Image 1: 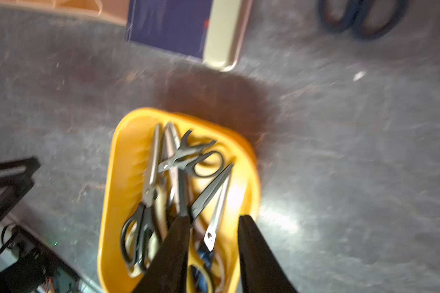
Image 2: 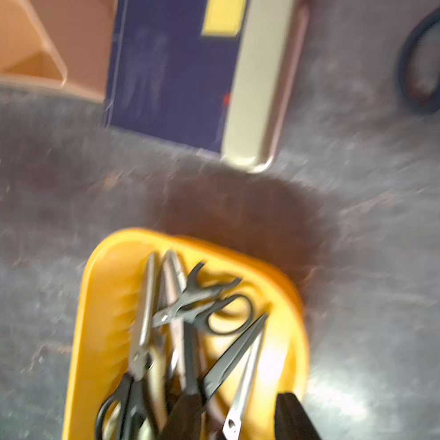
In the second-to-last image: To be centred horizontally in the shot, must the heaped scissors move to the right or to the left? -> right
